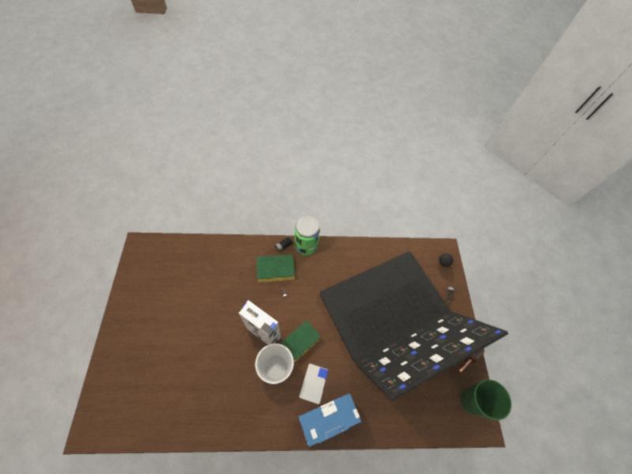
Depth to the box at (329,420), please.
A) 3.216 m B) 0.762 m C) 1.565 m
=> B
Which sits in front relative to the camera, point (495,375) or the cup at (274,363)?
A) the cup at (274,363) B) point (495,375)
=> A
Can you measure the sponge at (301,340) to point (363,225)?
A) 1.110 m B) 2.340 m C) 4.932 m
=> A
